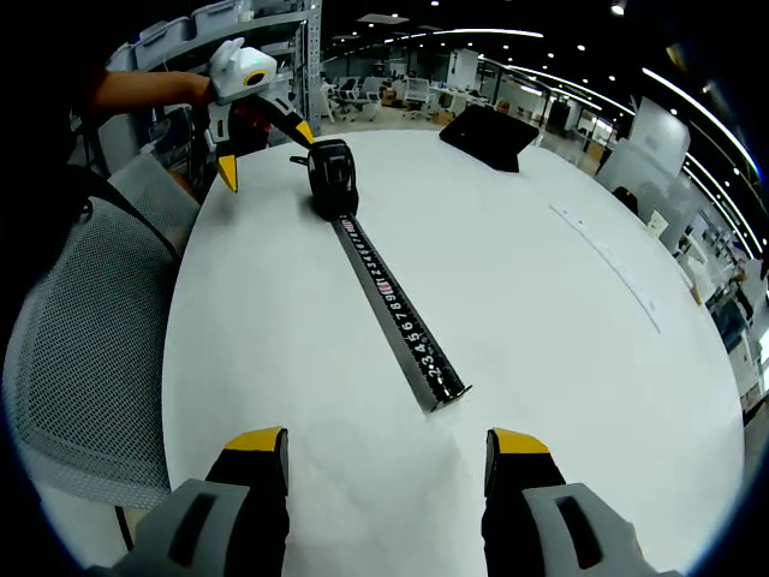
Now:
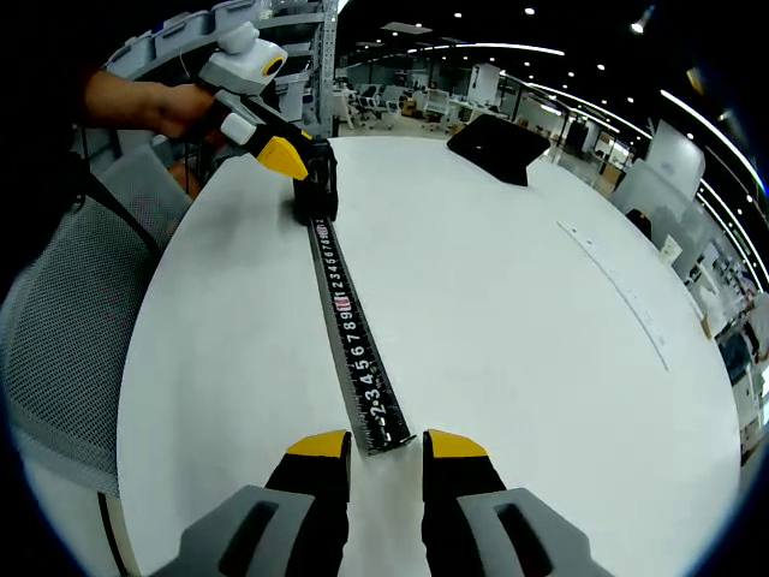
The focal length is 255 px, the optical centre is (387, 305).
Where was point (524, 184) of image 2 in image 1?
[515, 170]
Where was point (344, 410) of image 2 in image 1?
[402, 378]
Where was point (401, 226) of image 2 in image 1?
[416, 217]
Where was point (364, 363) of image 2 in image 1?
[415, 335]
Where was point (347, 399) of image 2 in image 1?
[406, 367]
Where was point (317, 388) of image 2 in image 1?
[374, 363]
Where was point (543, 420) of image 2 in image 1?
[559, 373]
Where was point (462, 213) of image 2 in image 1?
[466, 202]
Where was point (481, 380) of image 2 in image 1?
[506, 343]
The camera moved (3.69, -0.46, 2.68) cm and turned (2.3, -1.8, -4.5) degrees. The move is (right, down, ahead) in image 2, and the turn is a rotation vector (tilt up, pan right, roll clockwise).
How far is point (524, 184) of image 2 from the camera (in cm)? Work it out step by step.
Same point in image 1: (515, 170)
Lens distortion: too large to triangulate
Depth by eye ~ 42.7 cm
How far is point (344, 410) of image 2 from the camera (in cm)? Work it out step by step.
Same point in image 1: (402, 378)
Lens distortion: too large to triangulate
Depth by eye ~ 14.4 cm
